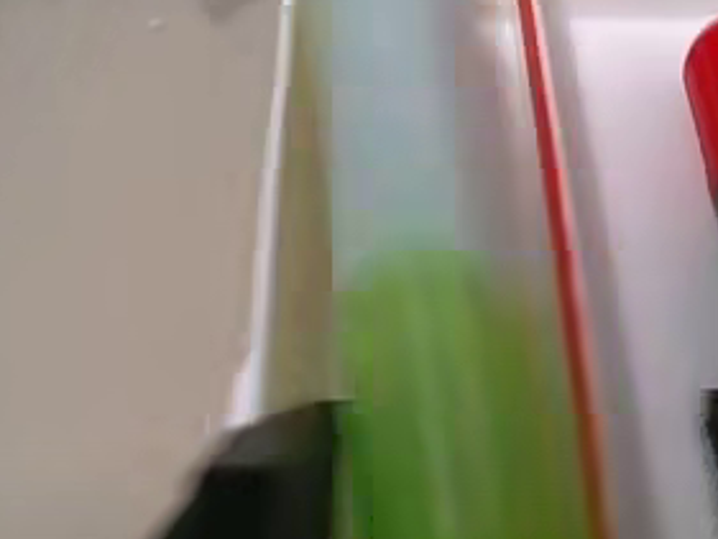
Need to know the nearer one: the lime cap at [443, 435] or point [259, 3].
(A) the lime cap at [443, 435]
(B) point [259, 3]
(A) the lime cap at [443, 435]
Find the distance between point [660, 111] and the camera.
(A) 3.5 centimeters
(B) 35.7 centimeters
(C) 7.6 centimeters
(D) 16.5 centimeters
(D) 16.5 centimeters
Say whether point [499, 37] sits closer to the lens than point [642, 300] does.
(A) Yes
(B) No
(B) No
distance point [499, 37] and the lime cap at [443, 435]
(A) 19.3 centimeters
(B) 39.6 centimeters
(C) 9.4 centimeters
(C) 9.4 centimeters
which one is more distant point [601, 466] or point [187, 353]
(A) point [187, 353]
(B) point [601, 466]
(A) point [187, 353]
